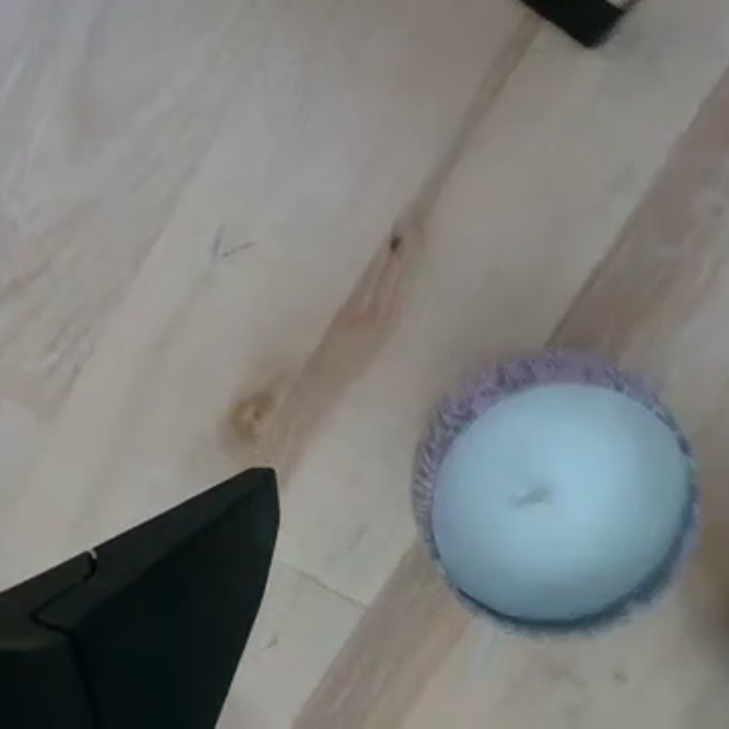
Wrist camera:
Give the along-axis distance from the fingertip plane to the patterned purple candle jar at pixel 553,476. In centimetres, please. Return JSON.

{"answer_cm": 2.5}

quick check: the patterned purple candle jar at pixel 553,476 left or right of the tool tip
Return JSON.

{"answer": "right"}

